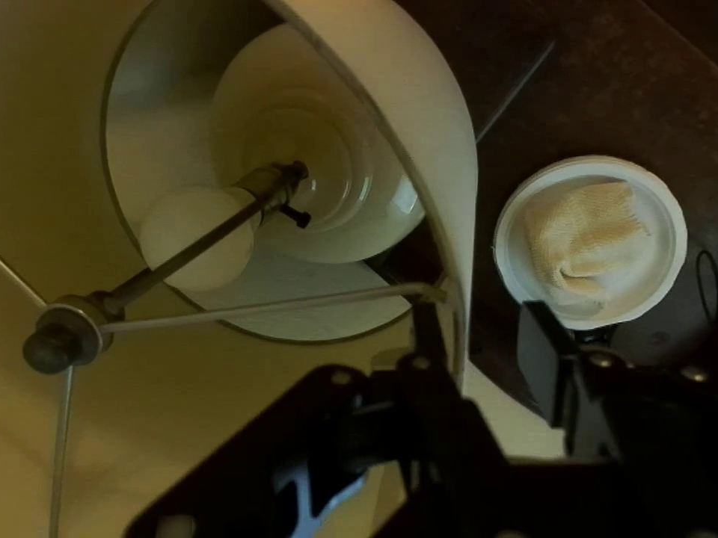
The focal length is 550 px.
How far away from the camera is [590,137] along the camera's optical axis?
73.3 cm

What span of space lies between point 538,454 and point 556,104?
46.5cm

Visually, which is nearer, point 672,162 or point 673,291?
point 672,162

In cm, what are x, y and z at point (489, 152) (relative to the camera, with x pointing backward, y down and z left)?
(-77.5, -16.6, -18.6)

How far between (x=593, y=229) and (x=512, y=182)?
0.13 metres

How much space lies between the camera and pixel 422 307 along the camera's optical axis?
162mm

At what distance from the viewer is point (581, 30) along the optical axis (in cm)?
68.5

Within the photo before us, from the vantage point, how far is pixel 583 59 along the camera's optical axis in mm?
697

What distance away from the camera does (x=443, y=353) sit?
0.13 metres

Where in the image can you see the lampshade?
(423, 111)

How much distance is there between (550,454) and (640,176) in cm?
38.7

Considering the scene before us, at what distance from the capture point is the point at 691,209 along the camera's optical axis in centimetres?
74.0

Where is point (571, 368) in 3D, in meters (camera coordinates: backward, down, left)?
(-0.126, 0.023, -0.050)

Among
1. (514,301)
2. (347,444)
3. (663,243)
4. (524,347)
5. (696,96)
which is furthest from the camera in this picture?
(514,301)

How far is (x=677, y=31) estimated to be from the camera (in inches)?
25.96

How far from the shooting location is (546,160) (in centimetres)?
75.9

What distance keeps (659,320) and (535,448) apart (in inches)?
11.65
